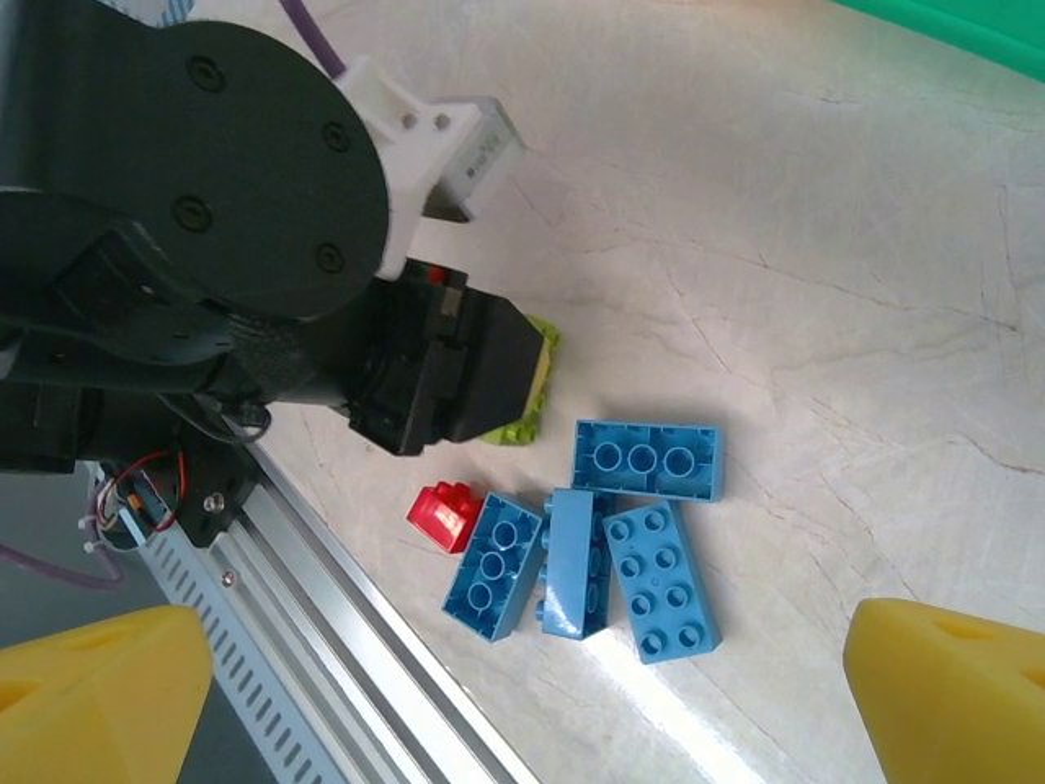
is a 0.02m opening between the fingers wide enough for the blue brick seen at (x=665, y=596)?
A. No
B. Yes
A
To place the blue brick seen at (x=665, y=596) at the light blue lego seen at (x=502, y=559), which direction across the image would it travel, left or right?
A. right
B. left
B
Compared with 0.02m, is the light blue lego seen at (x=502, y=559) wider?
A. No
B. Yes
B
